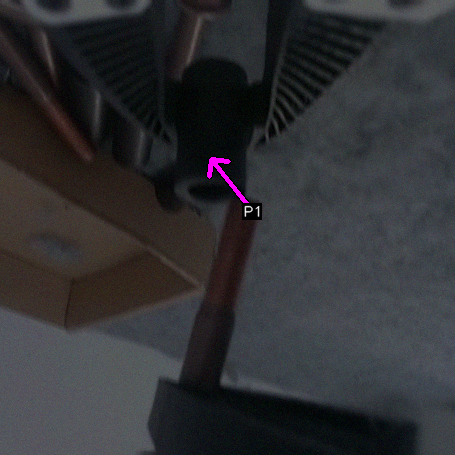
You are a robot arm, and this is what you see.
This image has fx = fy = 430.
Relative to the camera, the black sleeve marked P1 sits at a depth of 10 cm.
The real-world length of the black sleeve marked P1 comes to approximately 4 cm.
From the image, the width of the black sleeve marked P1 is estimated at 2 cm.
